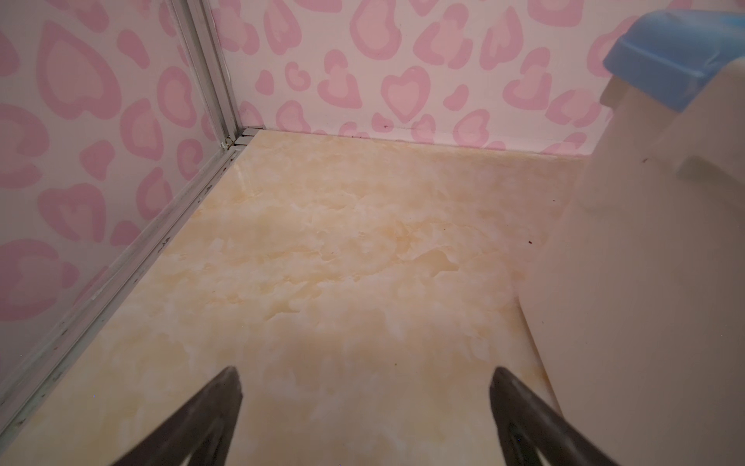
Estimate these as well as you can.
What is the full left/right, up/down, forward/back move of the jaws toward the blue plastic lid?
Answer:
right 11.5 cm / up 9.6 cm / forward 5.1 cm
